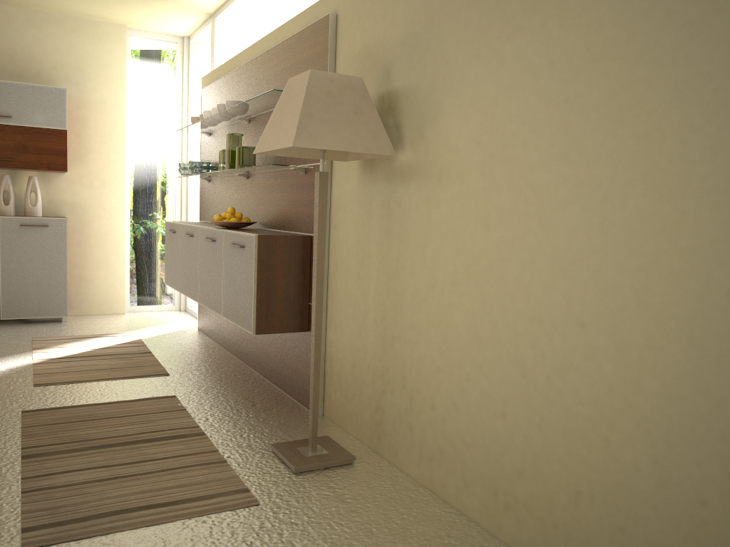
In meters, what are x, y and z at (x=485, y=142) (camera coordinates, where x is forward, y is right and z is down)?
(2.37, 0.45, -0.49)

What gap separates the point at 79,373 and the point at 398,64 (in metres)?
3.05

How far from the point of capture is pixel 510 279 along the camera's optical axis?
2.26m

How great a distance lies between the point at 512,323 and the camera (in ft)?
7.38

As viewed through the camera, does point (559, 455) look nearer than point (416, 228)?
Yes

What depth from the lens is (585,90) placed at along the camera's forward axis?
6.40ft

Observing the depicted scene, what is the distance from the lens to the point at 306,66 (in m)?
3.72

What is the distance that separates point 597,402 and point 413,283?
3.54 ft

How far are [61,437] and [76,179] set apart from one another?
3953 mm

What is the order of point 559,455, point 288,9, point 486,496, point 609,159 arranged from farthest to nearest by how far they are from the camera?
point 288,9 > point 486,496 > point 559,455 > point 609,159

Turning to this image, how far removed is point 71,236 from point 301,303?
3818mm

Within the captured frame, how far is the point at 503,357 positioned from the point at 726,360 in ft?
2.72

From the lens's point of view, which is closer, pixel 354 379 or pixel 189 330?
pixel 354 379

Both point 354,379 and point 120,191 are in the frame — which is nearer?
point 354,379

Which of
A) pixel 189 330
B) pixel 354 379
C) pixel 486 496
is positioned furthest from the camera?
pixel 189 330

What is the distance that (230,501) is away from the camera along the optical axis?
8.34 ft

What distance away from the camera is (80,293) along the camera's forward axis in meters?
6.52

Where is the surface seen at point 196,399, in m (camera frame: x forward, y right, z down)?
(3.87, -1.03, 0.77)

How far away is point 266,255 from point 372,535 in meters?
1.74

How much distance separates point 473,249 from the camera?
244 cm

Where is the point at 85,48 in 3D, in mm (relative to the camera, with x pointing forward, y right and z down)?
(6313, -2794, -2253)

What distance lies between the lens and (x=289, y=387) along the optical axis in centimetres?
402

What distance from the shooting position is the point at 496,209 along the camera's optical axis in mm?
2320
